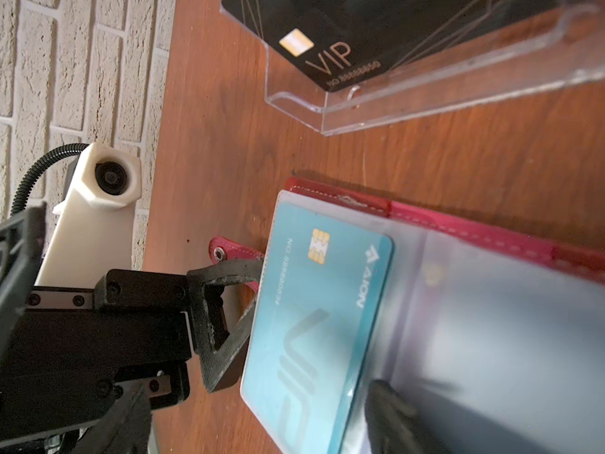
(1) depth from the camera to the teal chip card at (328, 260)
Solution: I'd estimate 10.5cm.
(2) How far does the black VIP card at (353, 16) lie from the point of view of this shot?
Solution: I'd say 8.7cm.
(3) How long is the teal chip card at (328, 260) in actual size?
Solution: I'd put the teal chip card at (328, 260) at 8.3cm.
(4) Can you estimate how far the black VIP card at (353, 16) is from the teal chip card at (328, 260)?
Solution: Close to 6.9cm.
